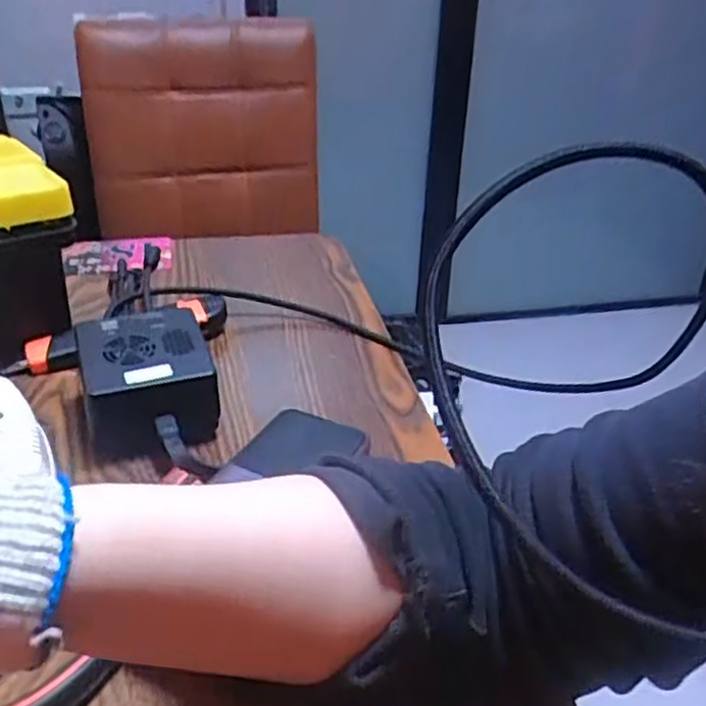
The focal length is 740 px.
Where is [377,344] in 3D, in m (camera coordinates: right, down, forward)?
(0.018, -0.006, 0.533)

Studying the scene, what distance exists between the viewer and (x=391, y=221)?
1662 mm

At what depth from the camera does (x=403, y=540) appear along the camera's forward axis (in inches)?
10.03

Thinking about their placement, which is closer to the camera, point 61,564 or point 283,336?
point 61,564

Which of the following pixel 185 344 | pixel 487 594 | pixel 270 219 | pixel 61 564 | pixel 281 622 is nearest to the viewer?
pixel 61 564

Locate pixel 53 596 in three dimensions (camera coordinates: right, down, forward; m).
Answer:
(-0.073, 0.060, 0.181)

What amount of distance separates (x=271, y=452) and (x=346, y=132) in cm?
108.3

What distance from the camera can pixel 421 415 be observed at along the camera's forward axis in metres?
0.462

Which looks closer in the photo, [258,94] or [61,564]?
[61,564]

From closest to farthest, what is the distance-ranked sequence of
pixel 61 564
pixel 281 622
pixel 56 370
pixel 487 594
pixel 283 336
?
pixel 61 564, pixel 281 622, pixel 487 594, pixel 56 370, pixel 283 336

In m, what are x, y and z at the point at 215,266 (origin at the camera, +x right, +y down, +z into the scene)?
(-0.115, -0.072, 0.620)

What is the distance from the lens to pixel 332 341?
0.544 meters

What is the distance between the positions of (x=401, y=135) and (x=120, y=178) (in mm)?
497

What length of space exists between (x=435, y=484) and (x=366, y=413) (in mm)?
193

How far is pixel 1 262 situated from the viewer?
466 millimetres

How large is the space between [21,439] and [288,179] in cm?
94.1

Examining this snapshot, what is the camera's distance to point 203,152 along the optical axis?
1183 mm

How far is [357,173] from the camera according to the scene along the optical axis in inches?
58.97

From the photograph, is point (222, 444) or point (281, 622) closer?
point (281, 622)

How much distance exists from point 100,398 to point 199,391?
0.176 ft

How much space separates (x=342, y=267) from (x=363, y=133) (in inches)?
30.47

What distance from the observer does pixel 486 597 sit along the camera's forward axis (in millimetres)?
268

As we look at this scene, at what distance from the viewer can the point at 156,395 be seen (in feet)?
1.360
